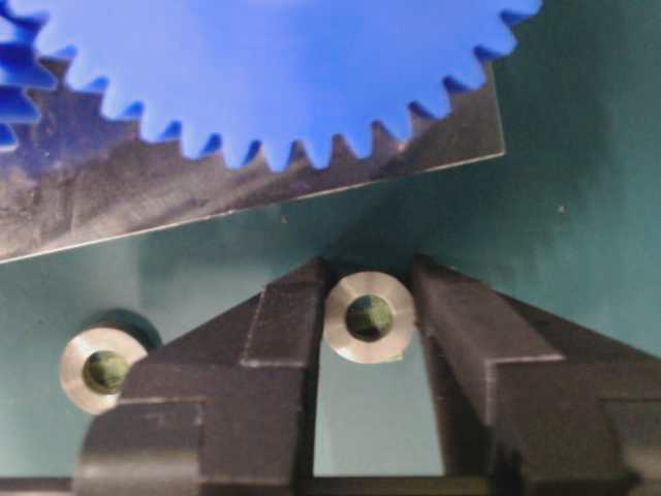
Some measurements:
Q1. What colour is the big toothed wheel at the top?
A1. The big toothed wheel is blue.

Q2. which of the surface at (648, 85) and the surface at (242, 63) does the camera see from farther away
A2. surface at (648, 85)

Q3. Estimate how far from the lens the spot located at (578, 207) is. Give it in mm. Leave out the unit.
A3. 166

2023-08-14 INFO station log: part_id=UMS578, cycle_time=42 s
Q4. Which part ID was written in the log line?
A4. UMS578

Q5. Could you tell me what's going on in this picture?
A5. Dark gripper fingers reach in from the bottom, with a round metal piece with a hole between their tips and a similar piece off to the left. Above them, a large toothed gear and part of another toothed piece sit over a flat metal plate. Everything rests on a dark green-blue surface.

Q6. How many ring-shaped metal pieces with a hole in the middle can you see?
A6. There are two ring-shaped metal pieces.

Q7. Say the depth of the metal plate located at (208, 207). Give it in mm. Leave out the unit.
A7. 141

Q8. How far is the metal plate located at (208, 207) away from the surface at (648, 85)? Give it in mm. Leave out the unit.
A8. 107

